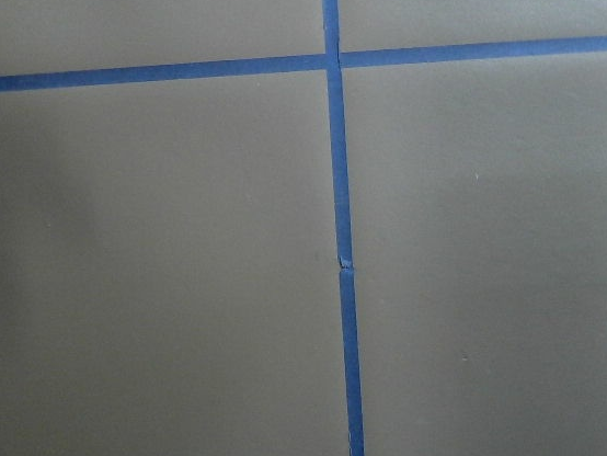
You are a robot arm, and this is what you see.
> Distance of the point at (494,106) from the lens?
33.8 cm.
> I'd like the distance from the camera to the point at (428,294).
34.1 cm.
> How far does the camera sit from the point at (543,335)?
34.4 cm.
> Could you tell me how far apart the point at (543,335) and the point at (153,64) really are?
31.5 cm.
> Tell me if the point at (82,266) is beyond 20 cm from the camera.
Yes.
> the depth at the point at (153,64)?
33.2 cm.
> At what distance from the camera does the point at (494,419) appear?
34.5 cm.
